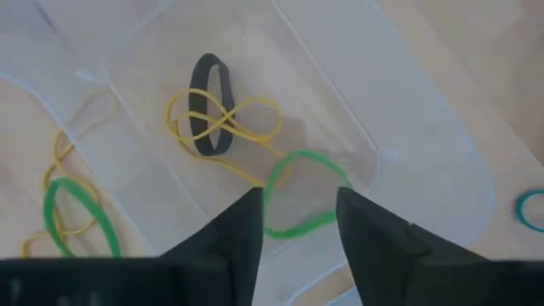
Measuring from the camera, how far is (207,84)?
15.6 cm

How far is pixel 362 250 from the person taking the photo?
0.248ft

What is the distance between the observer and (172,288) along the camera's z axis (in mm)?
34

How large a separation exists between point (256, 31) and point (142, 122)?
3.79 inches

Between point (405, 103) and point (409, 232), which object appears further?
point (405, 103)

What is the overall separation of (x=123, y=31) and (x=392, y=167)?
0.197 m

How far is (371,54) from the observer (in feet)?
0.567

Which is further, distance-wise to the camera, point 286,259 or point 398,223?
point 286,259

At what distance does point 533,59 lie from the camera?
16.7 centimetres

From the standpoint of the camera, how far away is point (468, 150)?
17.3cm

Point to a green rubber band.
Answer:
[303, 191]

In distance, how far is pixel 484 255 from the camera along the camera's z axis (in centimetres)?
17.8

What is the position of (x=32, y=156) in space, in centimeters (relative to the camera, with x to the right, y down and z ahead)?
(-16.7, 0.3, 19.1)

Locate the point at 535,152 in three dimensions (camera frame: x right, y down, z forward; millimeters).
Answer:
(166, 0, 171)

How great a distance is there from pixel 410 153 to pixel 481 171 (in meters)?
0.047

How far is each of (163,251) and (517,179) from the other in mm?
237

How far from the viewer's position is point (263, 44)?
0.574 feet
